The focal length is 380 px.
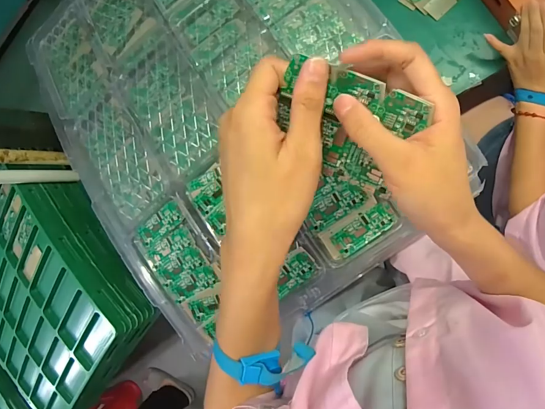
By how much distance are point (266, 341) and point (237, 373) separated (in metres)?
0.032

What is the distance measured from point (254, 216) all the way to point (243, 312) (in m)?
0.064

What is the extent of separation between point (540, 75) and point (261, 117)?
0.427m

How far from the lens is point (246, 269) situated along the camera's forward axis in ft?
0.706

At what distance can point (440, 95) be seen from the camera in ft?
0.594

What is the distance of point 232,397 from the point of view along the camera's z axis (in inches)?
10.60

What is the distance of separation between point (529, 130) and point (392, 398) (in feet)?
1.398

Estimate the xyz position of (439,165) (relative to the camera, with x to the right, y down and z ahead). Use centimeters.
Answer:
(8.7, -2.2, 18.6)

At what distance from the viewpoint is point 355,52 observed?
0.180m

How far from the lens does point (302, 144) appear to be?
192 mm

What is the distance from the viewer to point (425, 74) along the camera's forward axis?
0.591 ft

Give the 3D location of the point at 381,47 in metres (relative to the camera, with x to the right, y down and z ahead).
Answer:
(0.052, -0.083, 0.178)

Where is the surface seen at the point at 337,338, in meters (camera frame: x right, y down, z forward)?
(0.048, 0.105, 0.281)

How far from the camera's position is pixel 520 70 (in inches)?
16.25

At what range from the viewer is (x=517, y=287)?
0.671 feet

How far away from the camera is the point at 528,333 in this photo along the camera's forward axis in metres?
0.164
